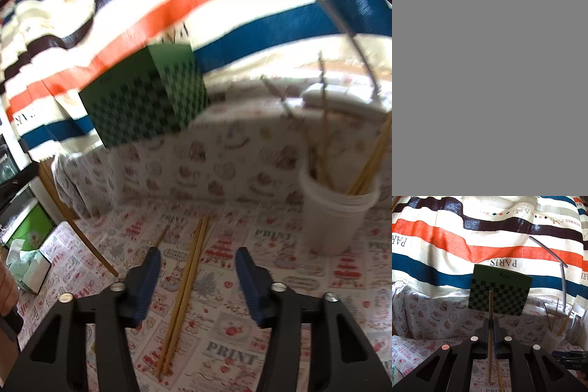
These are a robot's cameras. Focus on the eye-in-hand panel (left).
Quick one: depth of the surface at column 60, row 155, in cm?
45.1 cm
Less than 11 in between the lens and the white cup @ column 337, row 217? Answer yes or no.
yes
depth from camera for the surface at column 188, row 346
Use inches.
5.8 in
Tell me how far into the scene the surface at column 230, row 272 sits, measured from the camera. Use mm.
213 mm
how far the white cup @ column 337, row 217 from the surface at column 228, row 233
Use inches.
6.3 in
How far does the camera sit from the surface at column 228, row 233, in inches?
10.5 in
